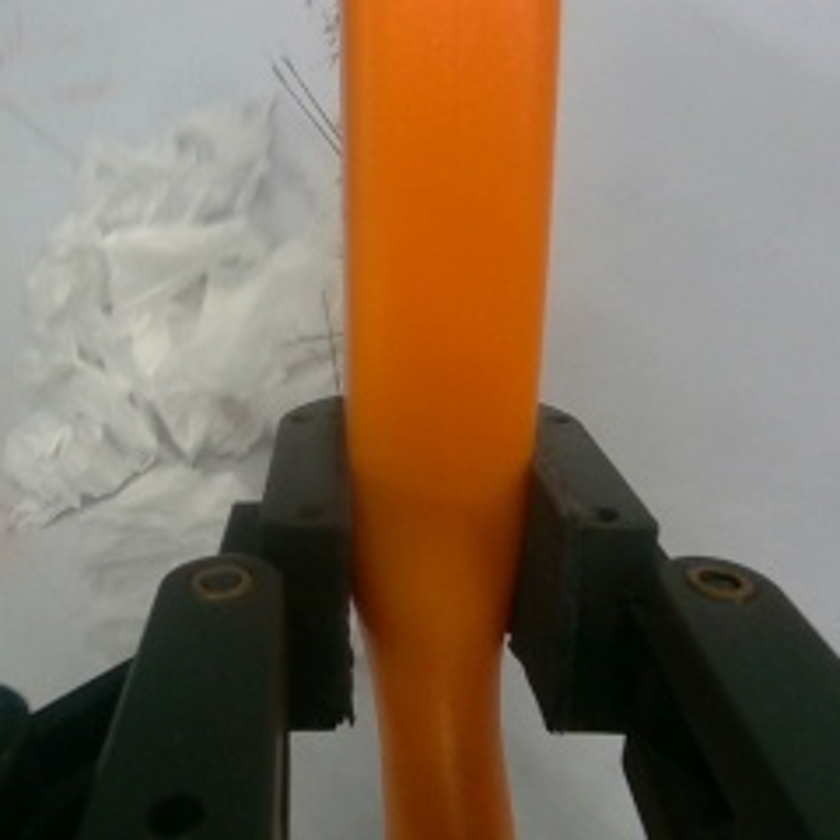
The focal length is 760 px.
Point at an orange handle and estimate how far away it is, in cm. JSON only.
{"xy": [453, 61], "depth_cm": 7.7}
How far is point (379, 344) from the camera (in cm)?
8.4
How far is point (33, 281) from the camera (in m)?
0.229
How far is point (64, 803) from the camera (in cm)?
6.2
